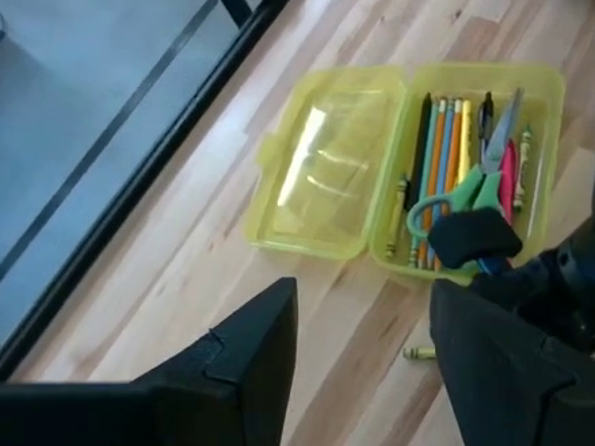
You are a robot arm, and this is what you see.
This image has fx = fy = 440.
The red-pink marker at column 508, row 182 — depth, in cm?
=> 37.9 centimeters
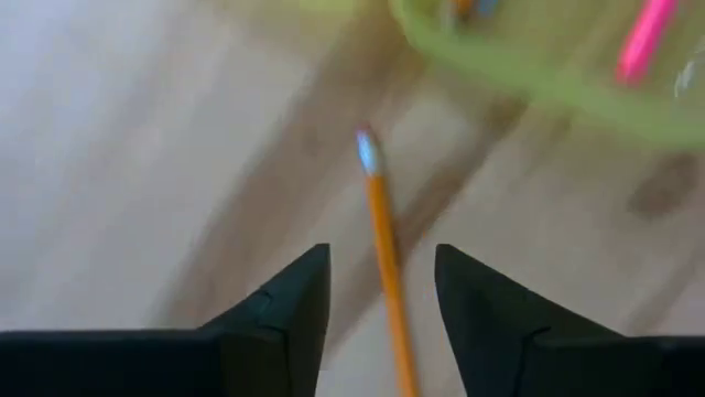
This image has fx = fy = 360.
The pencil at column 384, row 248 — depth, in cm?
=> 16.0 centimeters
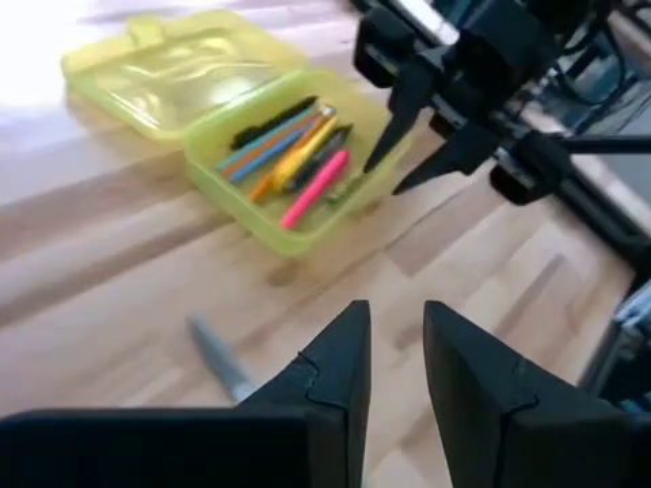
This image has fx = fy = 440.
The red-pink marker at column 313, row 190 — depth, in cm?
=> 41.9 centimeters
